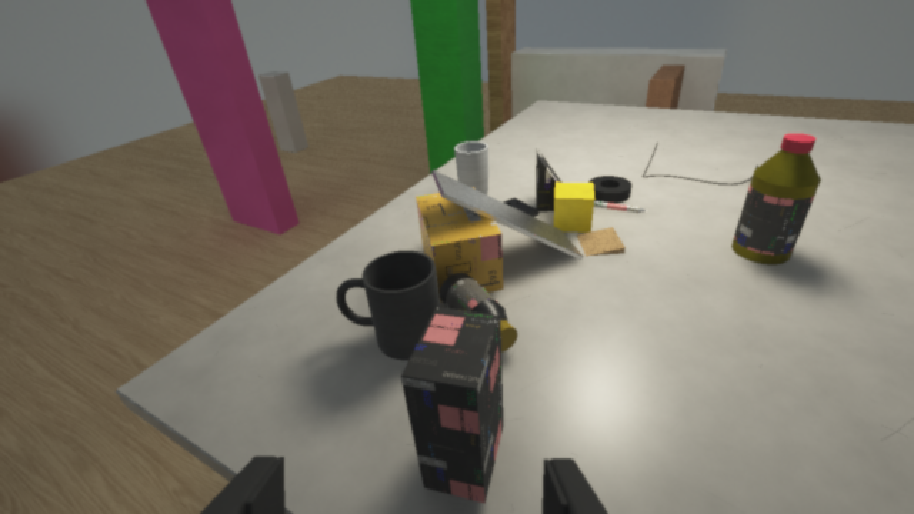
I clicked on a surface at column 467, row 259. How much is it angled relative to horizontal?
90°.
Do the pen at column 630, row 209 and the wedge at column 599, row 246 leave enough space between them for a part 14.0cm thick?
No.
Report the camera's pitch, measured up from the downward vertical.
57°.
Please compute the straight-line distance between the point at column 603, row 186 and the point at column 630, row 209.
8.6cm.
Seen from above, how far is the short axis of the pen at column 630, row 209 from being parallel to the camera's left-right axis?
61°.
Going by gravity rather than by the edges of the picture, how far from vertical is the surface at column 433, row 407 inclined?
0°.
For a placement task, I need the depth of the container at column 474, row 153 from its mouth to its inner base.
8.4cm.
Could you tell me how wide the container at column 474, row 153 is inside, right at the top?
4.9cm.
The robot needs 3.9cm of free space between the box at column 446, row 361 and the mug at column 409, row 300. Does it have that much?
Yes.
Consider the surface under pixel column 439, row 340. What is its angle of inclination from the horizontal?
0°.
